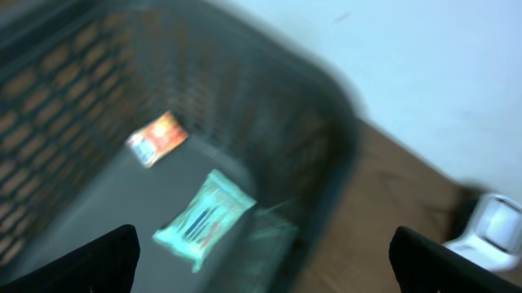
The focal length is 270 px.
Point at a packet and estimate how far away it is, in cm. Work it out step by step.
Position in the image: (191, 235)
Edge pixels: (174, 254), (234, 184)
Size in the image = sqrt((234 - 174)^2 + (254 - 184)^2) = 92 px
Physical size: about 13.9 cm
Depth = focal length * physical size / size in the image = 270 * 13.9 / 92 = 40.8 cm
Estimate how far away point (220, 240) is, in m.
0.41
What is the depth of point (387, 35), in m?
0.43
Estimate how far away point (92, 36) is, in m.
0.28
